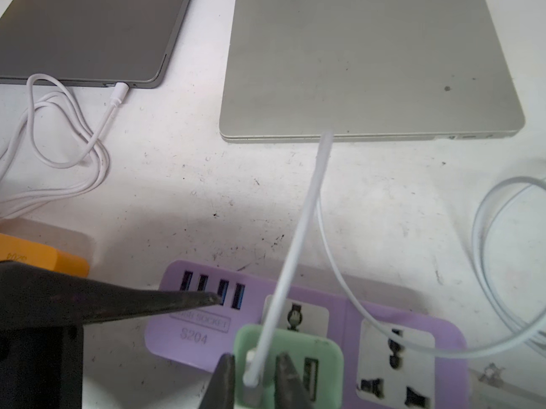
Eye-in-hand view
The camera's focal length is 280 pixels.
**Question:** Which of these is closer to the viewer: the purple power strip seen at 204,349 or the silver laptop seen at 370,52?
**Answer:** The purple power strip

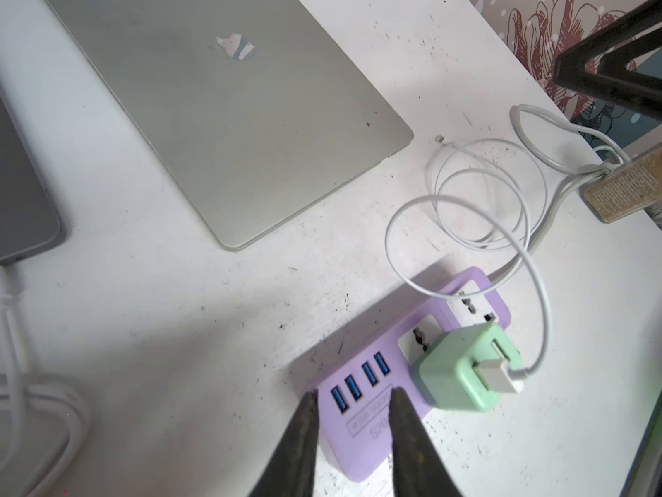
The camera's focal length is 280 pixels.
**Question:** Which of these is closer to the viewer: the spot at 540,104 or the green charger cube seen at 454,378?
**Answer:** The green charger cube seen at 454,378

